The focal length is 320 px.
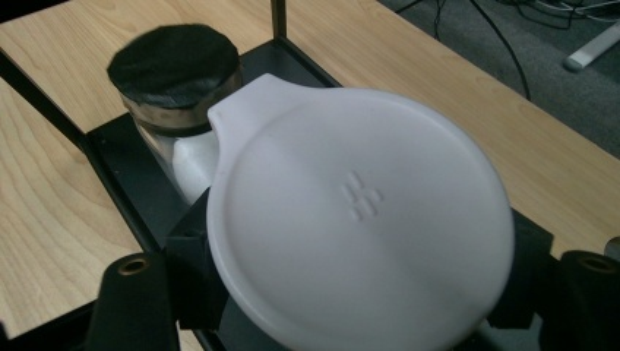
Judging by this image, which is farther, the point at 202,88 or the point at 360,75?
the point at 360,75

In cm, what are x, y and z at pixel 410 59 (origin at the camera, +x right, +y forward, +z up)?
(10.4, 32.9, 12.1)

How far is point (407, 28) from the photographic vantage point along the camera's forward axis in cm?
35.4

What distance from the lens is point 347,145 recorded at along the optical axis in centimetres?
6.1

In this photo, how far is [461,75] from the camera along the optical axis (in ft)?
1.05

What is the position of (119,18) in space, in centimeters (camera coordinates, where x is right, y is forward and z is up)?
(-20.6, 34.1, 17.0)

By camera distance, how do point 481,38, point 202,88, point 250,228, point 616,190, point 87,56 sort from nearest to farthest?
point 250,228 → point 202,88 → point 616,190 → point 87,56 → point 481,38

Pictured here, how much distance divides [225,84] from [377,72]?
8.51 inches

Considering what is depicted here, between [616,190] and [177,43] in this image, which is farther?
[616,190]

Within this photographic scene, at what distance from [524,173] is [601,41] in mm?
1571

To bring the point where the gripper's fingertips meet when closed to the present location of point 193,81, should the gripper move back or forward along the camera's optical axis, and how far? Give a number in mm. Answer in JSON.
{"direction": "forward", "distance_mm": 23}

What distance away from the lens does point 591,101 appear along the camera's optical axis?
3.892ft

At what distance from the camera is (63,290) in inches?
8.01

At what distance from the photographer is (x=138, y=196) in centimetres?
22.4

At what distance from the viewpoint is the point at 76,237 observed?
0.724 feet

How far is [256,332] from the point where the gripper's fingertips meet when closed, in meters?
0.12

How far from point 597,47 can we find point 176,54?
5.752ft

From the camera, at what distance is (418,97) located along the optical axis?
303 millimetres

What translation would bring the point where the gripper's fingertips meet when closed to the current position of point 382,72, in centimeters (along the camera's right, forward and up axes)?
(6.4, 20.5, 10.9)

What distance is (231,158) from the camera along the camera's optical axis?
6.0 cm

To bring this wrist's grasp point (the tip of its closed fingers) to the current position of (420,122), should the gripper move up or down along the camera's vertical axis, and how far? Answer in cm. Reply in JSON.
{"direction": "up", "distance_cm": 1.7}

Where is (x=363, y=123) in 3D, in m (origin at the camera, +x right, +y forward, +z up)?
(0.011, 0.062, 0.010)

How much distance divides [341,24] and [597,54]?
148.9 centimetres

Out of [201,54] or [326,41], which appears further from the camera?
[326,41]

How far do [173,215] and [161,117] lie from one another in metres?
0.10

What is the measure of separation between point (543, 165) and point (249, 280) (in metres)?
0.30

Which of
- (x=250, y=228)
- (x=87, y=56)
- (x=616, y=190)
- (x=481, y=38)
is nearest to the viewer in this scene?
(x=250, y=228)
